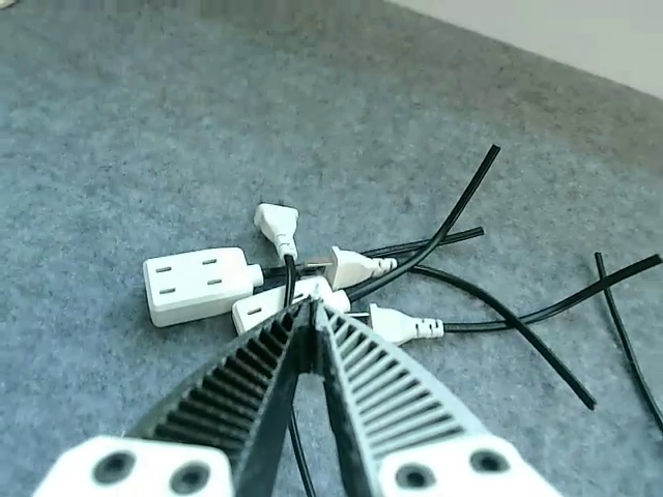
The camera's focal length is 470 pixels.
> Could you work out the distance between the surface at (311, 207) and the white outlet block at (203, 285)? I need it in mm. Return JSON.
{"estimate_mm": 89}
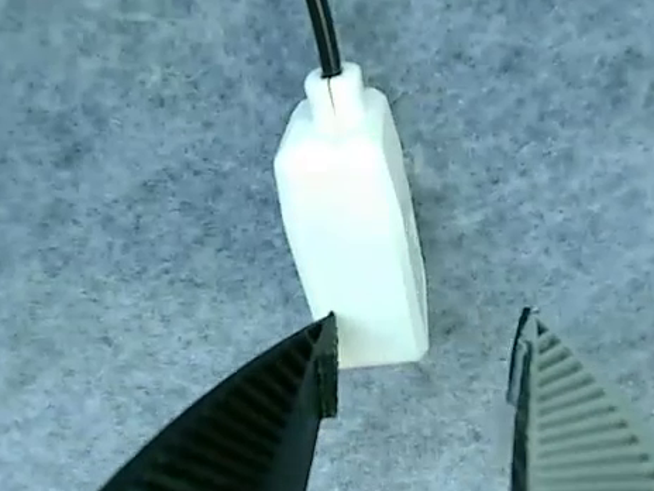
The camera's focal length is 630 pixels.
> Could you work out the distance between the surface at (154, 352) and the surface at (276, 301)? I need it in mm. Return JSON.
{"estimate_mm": 37}
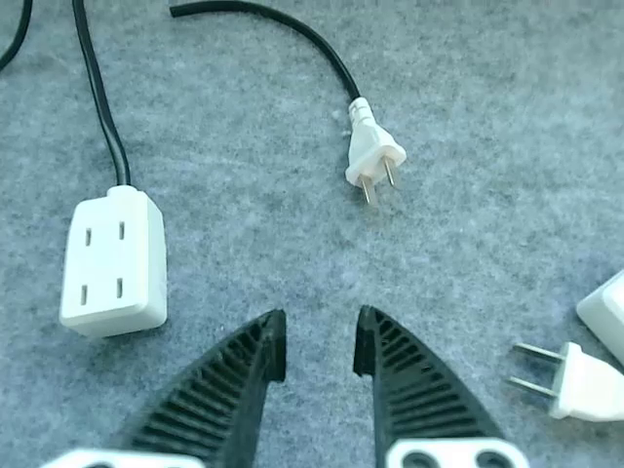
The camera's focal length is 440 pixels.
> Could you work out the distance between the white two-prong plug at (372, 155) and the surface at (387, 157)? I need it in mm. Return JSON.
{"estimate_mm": 6}
